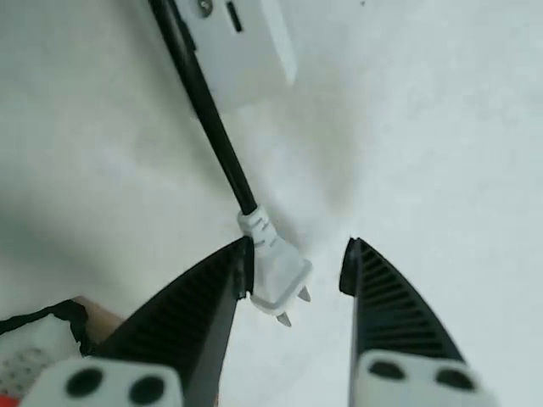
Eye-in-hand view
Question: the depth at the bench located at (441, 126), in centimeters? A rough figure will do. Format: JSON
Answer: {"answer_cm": 11}

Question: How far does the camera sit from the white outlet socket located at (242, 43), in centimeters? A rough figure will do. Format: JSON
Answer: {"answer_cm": 9}

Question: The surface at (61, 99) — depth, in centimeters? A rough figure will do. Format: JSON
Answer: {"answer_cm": 12}

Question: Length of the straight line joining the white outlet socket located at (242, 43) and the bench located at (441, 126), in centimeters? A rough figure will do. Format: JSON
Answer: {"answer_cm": 6}

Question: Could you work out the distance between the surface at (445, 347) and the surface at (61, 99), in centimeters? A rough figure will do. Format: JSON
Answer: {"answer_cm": 13}

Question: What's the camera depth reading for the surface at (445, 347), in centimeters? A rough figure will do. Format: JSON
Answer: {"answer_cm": 8}

